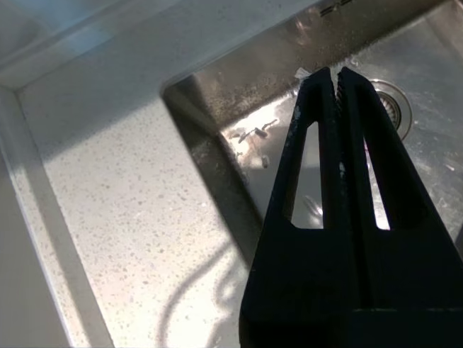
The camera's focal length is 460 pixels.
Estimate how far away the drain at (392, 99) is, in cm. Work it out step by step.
Physical size ≈ 9.1 cm
Edges: (384, 81), (408, 130)
Apparent size = √((408 − 384)² + (130 − 81)²) = 55 px
Distance from the camera = focal length × physical size ÷ apparent size = 460 × 9.1 ÷ 55 = 76.1 cm
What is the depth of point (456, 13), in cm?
80.7
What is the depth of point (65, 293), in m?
0.460
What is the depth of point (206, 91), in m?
0.647
